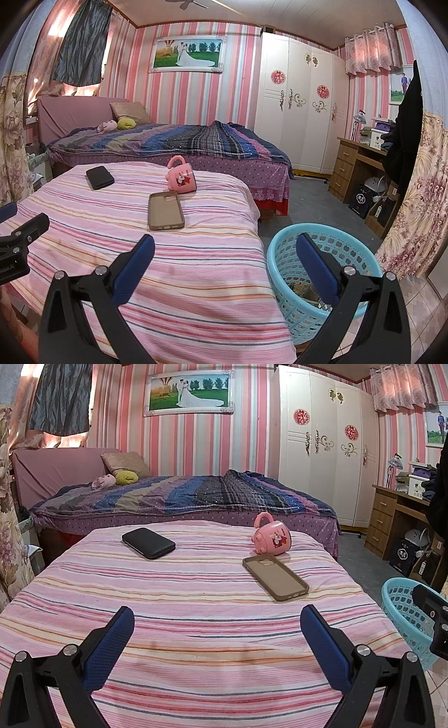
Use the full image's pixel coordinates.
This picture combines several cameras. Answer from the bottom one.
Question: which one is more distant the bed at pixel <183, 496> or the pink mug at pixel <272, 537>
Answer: bed

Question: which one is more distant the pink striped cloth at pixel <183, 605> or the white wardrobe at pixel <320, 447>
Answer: white wardrobe

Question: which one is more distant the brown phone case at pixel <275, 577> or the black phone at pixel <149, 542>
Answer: black phone

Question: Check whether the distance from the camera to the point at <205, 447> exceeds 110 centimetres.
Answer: yes

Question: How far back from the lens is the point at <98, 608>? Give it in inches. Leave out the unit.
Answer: 10.6

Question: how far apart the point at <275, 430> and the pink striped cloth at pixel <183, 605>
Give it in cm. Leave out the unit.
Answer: 277.2

